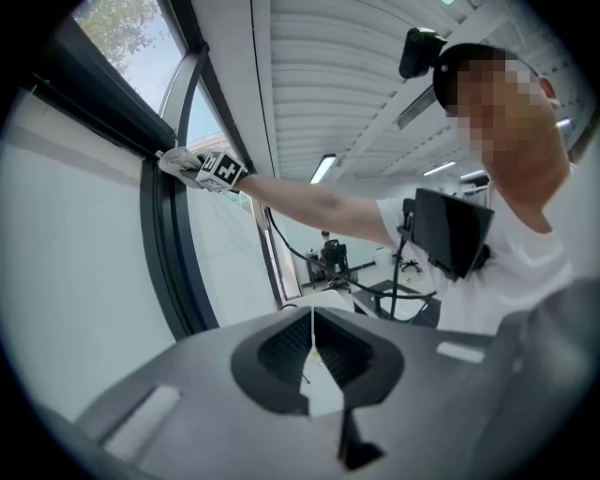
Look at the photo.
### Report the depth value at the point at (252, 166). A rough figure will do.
about 183 cm

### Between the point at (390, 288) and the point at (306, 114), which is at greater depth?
the point at (306, 114)

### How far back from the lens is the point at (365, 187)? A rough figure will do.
about 328 cm

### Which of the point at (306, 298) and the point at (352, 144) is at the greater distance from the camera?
the point at (352, 144)

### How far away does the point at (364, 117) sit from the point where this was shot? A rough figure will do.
about 140 cm

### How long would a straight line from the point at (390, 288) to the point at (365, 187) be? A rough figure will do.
about 295 cm

